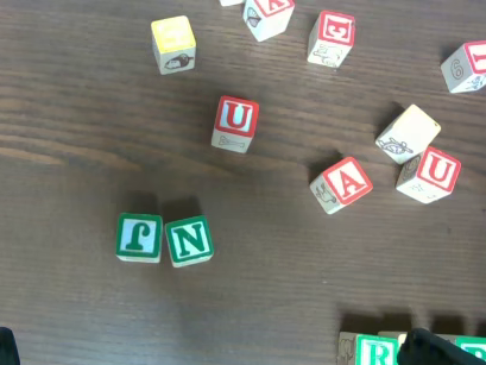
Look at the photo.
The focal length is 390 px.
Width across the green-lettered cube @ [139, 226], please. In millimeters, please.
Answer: 29mm
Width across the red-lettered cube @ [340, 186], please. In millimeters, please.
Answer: 38mm
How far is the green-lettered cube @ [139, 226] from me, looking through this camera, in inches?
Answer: 10.5in
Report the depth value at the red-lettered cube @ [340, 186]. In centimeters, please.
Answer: 28.5cm
